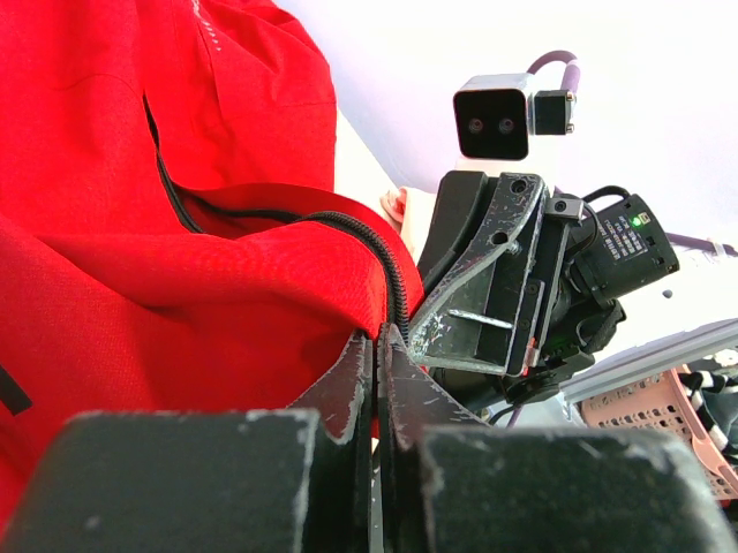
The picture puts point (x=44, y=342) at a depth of 5.5 inches.
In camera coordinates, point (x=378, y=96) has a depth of 28.0 inches.
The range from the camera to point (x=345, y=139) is 25.7 inches.
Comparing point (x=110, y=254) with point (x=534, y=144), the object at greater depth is point (x=534, y=144).
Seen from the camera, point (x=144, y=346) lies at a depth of 5.9 inches.
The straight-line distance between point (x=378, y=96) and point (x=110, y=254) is 25.1 inches.
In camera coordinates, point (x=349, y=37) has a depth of 27.2 inches.
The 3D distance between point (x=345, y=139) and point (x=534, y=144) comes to 17.4 inches.
